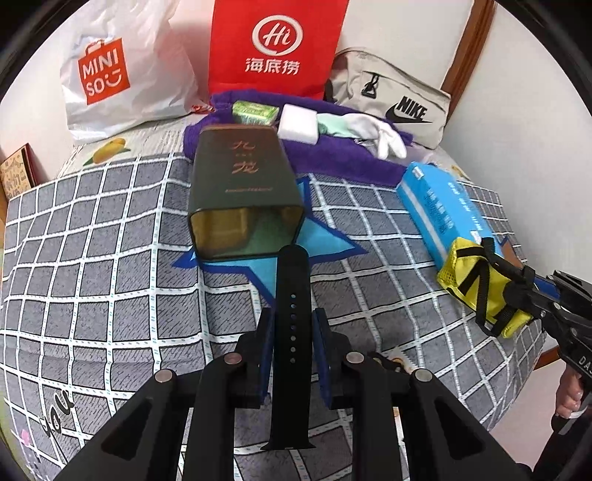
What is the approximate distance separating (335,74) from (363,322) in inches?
19.05

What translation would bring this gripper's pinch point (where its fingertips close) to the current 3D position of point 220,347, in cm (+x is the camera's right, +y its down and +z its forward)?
(-4.8, 2.6, 1.0)

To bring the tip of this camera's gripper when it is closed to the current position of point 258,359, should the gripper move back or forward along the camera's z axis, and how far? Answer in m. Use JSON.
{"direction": "back", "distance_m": 0.050}

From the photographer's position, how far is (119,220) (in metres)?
0.174

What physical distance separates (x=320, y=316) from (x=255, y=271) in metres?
0.087

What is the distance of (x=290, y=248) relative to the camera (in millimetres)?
149

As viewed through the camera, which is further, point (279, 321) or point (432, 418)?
point (279, 321)

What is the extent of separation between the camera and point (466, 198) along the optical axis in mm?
225

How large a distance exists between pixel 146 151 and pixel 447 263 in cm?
38.5

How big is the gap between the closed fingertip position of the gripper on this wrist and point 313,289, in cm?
5.5

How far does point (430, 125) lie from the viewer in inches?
16.08

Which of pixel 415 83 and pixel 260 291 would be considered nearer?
pixel 260 291

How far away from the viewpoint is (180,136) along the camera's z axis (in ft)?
0.902

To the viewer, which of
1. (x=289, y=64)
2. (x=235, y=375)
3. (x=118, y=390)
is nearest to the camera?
(x=235, y=375)

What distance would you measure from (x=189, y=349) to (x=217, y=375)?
7.9 centimetres

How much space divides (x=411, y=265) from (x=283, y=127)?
22.3 centimetres

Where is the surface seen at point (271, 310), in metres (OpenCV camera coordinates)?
(-0.011, 0.028, 0.117)

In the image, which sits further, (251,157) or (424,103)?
(424,103)

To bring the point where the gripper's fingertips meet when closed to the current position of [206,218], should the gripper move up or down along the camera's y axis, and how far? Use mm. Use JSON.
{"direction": "up", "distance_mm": 59}

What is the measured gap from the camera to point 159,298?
14.6cm

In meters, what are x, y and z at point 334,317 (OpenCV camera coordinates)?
(0.033, 0.047, 0.170)

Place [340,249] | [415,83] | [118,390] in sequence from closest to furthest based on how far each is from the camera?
1. [118,390]
2. [340,249]
3. [415,83]

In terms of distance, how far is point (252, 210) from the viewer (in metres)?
0.141

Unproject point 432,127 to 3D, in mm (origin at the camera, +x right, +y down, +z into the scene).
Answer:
(346, -319, 413)

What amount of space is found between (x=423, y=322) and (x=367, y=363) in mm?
142

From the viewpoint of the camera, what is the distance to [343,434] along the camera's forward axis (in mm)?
120

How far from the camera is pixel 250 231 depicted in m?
0.159
